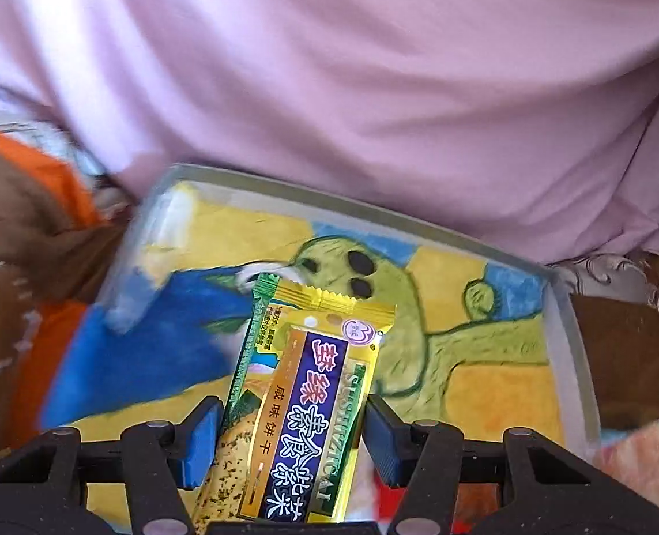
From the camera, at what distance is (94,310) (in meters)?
0.215

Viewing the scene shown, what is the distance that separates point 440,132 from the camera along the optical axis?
1.093 feet

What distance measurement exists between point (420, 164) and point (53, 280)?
0.283 m

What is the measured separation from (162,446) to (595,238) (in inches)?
18.26

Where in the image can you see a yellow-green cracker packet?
(300, 413)

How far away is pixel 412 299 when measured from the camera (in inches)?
13.15

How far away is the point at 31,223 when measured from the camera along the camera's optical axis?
0.214 metres

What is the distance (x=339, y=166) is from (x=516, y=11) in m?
0.213

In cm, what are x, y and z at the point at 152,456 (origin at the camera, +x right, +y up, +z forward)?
(-3.7, -4.0, 8.0)

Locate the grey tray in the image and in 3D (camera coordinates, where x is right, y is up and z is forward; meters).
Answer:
(571,320), at (0.214, -0.042, 0.336)

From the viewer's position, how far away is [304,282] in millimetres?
315

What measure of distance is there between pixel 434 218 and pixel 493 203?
0.200ft

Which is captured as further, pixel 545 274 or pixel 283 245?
pixel 545 274

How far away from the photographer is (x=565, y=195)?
1.275ft

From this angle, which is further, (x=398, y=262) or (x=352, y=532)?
(x=398, y=262)

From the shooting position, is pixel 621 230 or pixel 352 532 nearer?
pixel 352 532

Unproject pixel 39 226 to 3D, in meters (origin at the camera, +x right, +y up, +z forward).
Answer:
(-0.176, 0.029, 0.222)

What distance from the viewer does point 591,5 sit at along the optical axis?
29.7 centimetres

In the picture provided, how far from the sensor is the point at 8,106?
0.839ft
